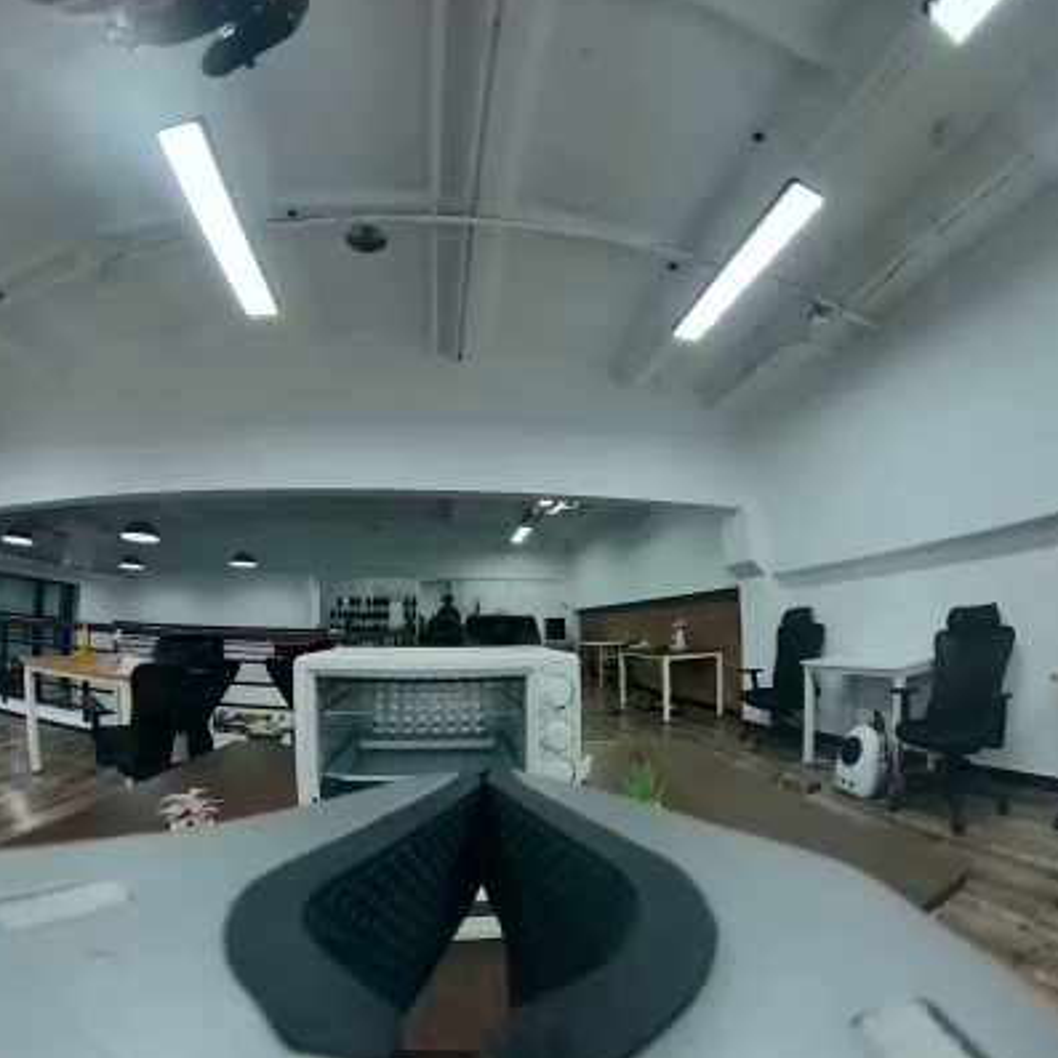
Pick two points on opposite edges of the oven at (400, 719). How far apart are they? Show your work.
Physical span ≈ 41.7 cm
Edge pixels: (294, 728), (579, 706)
Apparent span = √((579 - 294)² + (728 - 706)²) = 286 px
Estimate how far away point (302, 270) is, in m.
2.300
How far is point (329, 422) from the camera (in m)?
3.011
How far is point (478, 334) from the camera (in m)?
2.997
